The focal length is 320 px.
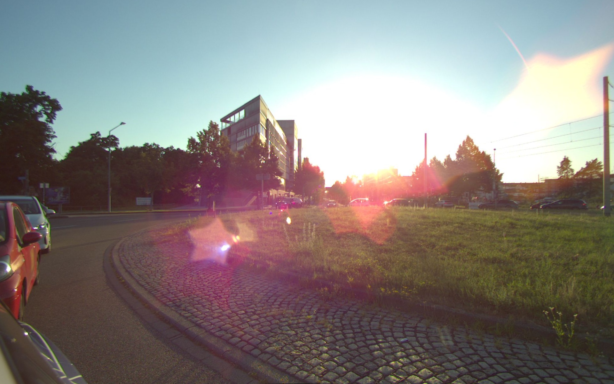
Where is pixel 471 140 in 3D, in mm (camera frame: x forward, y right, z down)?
(68620, 36510, -10661)

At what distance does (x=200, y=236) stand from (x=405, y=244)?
6.34 meters

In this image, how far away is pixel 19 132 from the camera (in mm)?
36902

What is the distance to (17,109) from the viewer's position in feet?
129

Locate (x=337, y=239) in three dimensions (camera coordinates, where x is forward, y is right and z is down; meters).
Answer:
(9.21, 1.01, 1.36)

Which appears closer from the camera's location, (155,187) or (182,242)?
(182,242)

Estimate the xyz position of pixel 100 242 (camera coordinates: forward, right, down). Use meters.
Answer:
(10.91, -6.89, 1.71)

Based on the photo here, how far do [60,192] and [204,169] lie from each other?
2199 centimetres

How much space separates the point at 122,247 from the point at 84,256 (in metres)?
1.03

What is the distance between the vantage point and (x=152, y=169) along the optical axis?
41165mm

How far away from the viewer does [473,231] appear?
405 inches

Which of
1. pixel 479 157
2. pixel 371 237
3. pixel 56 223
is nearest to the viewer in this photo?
pixel 371 237

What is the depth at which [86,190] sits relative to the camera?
51003mm

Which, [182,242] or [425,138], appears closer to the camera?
[182,242]

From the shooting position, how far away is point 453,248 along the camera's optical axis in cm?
711

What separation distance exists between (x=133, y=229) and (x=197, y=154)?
32.8 metres

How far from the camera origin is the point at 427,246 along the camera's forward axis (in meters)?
7.19

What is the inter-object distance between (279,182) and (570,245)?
50.5 metres

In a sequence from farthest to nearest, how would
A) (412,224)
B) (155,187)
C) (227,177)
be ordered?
(227,177) > (155,187) > (412,224)

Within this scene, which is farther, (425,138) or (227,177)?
(227,177)

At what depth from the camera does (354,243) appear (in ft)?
27.1

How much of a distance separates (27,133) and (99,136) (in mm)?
33147

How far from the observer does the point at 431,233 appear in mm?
9495
